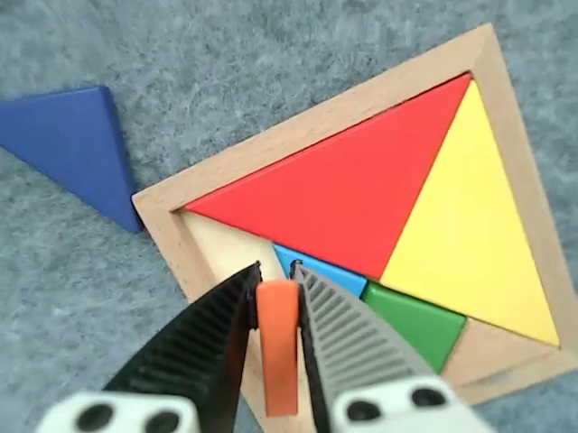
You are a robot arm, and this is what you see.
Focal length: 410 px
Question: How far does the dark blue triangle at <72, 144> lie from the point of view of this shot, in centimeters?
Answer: 12.5

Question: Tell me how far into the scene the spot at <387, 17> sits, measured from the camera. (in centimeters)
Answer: 12.3

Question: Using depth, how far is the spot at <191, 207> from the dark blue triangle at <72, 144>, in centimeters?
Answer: 4.0

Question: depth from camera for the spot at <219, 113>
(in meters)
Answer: 0.131

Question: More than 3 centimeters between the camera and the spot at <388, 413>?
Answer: yep

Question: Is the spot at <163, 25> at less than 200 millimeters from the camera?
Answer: yep

